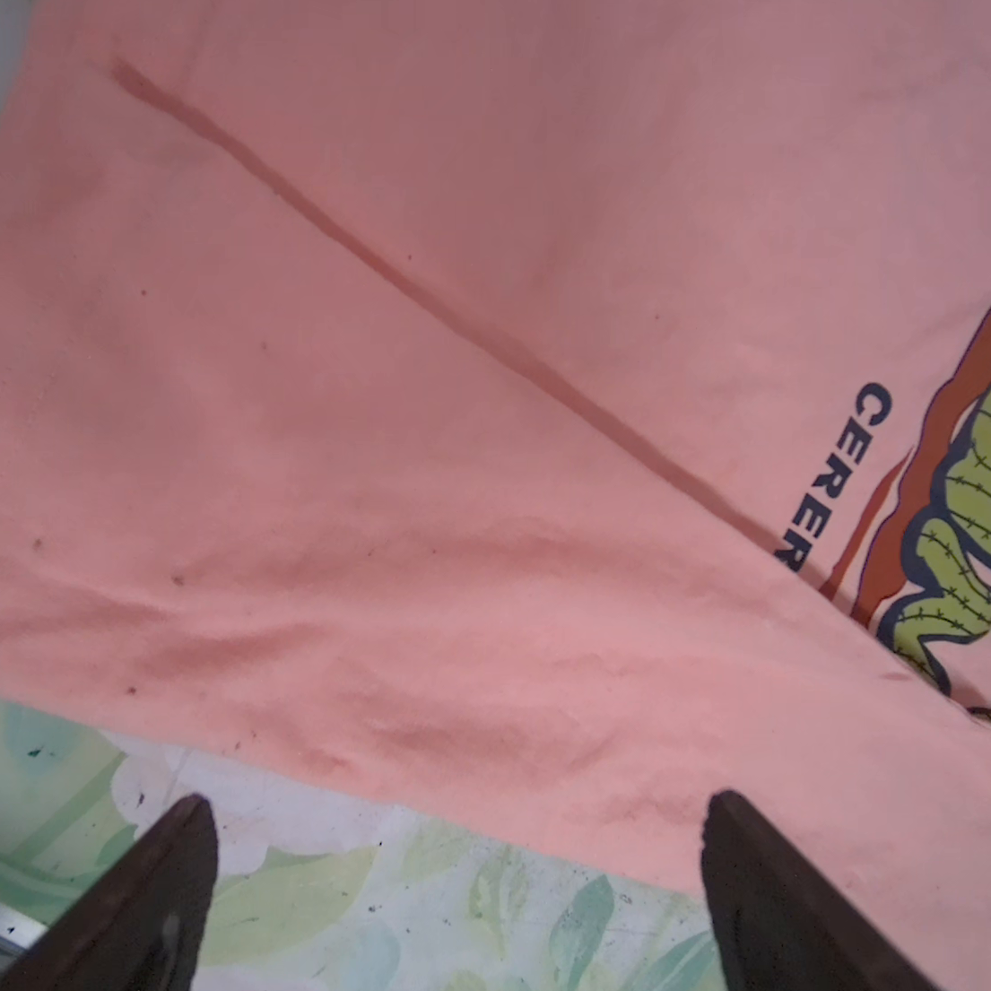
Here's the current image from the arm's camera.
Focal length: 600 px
Query: How far must I push the gripper forward so the fingertips line up with the cloth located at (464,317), in inches?
Result: Ignoring sideways offset, the cloth is ahead of the fingertips along the gripper's pointing direction by 3.9 inches.
Query: how much sideways and how much vertical for the gripper to target the cloth
(in inches)
Result: To center the cloth on the tool axis, the gripper moves 0.1 inches right and 2.2 inches up.
